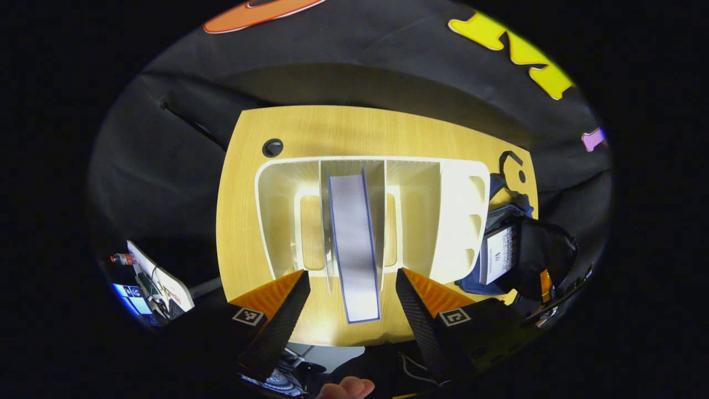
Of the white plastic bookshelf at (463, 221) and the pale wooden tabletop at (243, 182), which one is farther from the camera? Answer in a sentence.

Comparing the pale wooden tabletop at (243, 182) with the white plastic bookshelf at (463, 221), the object at greater depth is the pale wooden tabletop.

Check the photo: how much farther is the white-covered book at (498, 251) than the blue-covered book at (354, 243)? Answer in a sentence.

Compared with the blue-covered book at (354, 243), the white-covered book at (498, 251) is farther from the lens by 20.2 cm.

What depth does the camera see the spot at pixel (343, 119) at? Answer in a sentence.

The spot at pixel (343, 119) is at a depth of 41.6 cm.

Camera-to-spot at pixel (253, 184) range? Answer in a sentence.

The z-distance from the camera to the spot at pixel (253, 184) is 36.7 cm.

